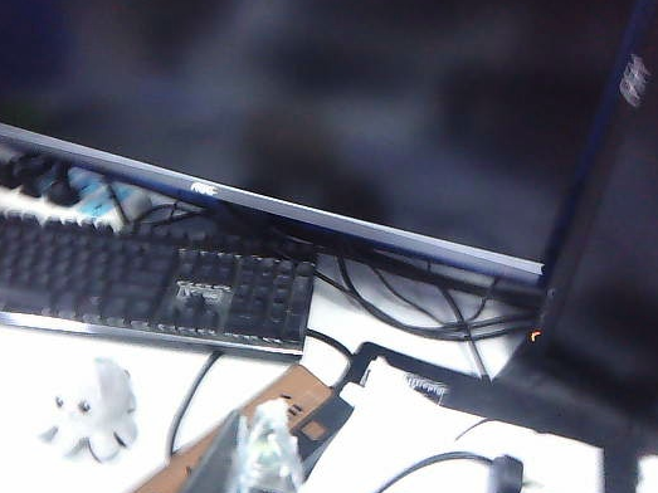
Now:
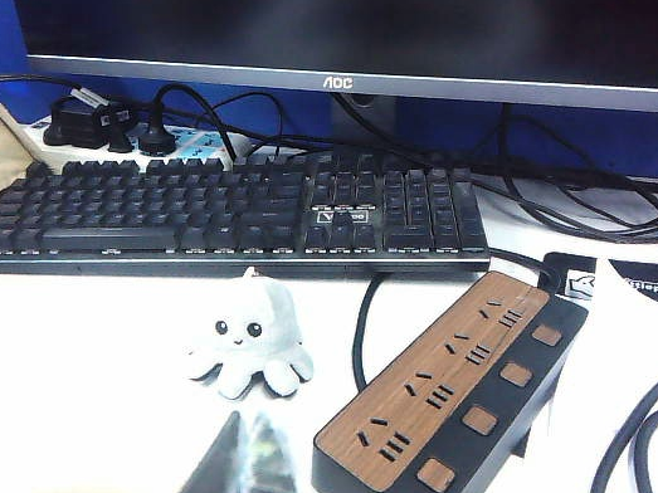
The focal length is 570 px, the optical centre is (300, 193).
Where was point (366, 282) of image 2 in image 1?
[206, 356]
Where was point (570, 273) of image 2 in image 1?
[371, 364]
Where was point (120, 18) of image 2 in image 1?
[28, 101]
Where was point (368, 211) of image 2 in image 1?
[222, 291]
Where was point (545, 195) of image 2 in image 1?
[384, 283]
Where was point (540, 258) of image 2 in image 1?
[354, 348]
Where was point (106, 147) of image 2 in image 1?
[18, 189]
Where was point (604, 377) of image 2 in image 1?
[352, 467]
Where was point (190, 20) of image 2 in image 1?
[86, 116]
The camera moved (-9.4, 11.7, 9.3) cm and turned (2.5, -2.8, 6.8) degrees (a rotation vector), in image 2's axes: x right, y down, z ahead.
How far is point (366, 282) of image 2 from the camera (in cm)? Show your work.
Match in image 1: (206, 356)
Lens distortion: small
Without the rotation = (206, 356) rotated by (-2.5, 2.8, -6.8) degrees = (255, 391)
Disparity in x = 255 − 366 = -111 px
Pixels from centre = 255 − 300 = -45 px
Depth = (focal length × move right − pixels from centre × move ahead) / disparity = (570 × (-9.4) − (-45) × 9.3) / (-111) = (-5358 − (-418.5)) / (-111) = -4939.5 / (-111) = 44.5 cm
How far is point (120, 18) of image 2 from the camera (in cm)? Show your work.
Match in image 1: (28, 101)
Lens distortion: small
Without the rotation = (28, 101) rotated by (-2.5, 2.8, -6.8) degrees = (55, 158)
Disparity in y = 158 − 18 = 140 px
Pixels from centre = 158 − 193 = -35 px
Depth = (focal length × move down − pixels from centre × move ahead) / disparity = (570 × 11.7 − (-35) × 9.3) / 140 = (6669 − (-325.5)) / 140 = 6994.5 / 140 = 50.0 cm
